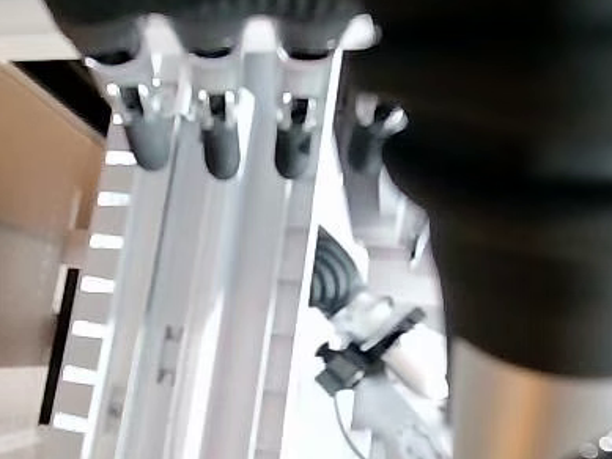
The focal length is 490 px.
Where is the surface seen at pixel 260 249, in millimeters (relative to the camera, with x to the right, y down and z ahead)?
(-25, 10, 258)

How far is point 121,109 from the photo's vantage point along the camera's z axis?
14.7cm

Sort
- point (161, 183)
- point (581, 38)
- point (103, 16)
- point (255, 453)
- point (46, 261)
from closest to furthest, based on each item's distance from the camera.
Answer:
point (581, 38)
point (103, 16)
point (255, 453)
point (161, 183)
point (46, 261)

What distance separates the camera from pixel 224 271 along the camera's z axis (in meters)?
0.259

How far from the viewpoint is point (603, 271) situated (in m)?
0.067

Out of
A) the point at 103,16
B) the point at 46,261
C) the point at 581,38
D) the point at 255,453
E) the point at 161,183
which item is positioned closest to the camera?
the point at 581,38

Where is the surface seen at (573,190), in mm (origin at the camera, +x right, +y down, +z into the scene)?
(32, -4, 63)

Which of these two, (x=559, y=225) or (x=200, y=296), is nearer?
(x=559, y=225)

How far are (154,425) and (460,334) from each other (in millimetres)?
210

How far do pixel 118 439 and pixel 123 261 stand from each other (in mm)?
99

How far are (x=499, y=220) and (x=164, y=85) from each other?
0.255 m

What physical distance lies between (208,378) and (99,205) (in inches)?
5.42

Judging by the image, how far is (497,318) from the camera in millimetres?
79

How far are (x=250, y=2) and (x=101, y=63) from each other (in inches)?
2.28

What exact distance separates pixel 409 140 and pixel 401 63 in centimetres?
1.2

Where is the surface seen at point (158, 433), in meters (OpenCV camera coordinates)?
(-0.079, 0.108, 0.244)

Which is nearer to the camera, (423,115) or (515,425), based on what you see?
(423,115)

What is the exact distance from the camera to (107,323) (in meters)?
0.268

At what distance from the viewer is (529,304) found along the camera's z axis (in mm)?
75

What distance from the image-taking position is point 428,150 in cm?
7.2

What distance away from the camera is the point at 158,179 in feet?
0.933

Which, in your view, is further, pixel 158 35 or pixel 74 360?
pixel 74 360

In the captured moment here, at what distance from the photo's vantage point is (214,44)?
0.418ft
